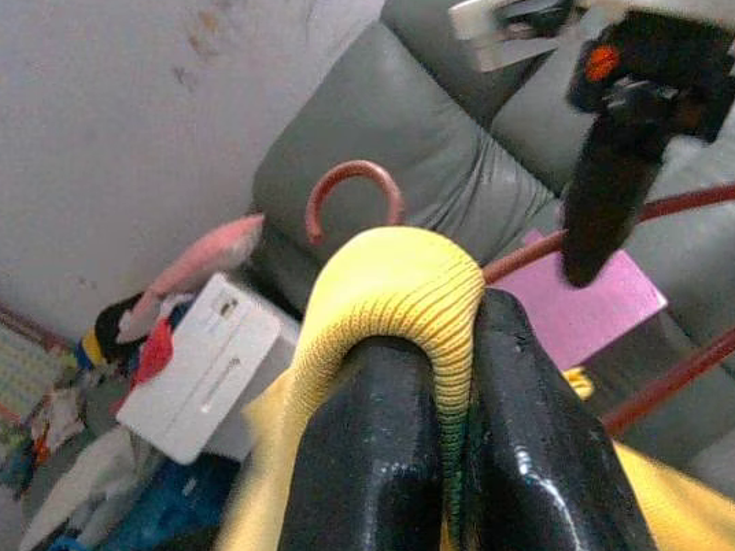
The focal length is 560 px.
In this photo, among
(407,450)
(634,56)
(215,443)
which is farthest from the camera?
(215,443)

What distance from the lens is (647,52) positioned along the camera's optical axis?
207 mm

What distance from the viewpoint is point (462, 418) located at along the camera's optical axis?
7.5 cm

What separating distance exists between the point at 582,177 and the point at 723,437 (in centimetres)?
87.5

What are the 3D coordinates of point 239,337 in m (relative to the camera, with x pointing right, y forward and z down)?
(-0.258, 1.141, 0.125)

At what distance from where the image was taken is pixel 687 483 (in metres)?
0.147

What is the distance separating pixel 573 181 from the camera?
251mm

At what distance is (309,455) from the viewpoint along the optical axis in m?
0.065

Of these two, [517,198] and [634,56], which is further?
[517,198]

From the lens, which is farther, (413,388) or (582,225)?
(582,225)

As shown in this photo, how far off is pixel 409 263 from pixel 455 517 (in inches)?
1.41

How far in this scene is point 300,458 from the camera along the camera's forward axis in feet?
0.214

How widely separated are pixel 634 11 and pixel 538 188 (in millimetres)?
1007

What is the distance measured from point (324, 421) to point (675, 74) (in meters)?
0.208

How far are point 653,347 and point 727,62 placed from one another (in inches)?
25.79

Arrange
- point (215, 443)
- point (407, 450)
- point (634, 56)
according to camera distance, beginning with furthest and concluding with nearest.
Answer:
point (215, 443), point (634, 56), point (407, 450)

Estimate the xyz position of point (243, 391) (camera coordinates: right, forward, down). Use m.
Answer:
(-0.247, 1.127, 0.231)

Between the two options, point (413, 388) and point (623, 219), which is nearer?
point (413, 388)

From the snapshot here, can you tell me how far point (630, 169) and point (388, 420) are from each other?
0.689ft

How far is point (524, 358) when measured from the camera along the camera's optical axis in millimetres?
71

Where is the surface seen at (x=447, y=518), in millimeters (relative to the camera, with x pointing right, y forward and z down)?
(11, 76, 33)

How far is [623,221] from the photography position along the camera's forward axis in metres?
0.248

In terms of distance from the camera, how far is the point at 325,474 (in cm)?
6.1
